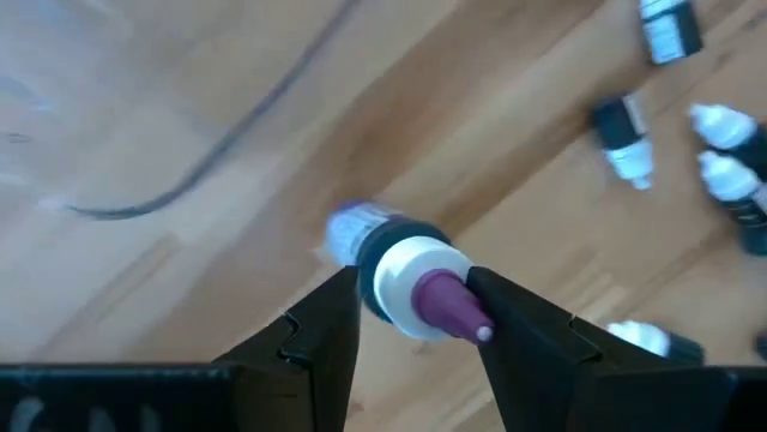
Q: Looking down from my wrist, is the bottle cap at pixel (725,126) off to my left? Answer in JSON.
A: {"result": false}
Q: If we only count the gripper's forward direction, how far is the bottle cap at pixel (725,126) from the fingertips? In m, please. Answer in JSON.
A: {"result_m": 0.092}
